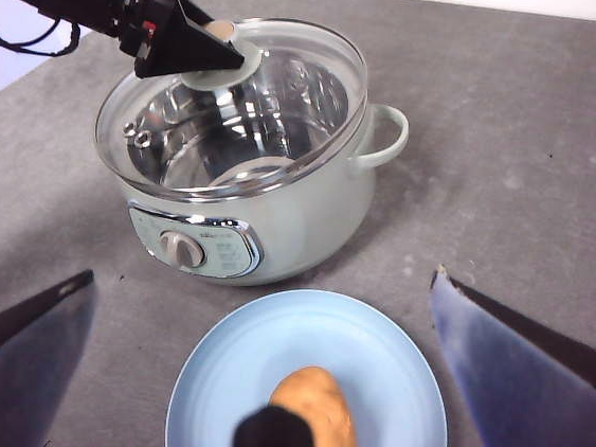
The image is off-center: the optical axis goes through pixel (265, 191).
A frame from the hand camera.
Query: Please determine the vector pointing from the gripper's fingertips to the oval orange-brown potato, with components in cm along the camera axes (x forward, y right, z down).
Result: (18.5, 2.8, 10.9)
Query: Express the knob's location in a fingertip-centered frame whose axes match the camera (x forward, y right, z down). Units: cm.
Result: (25.0, -6.6, 2.2)
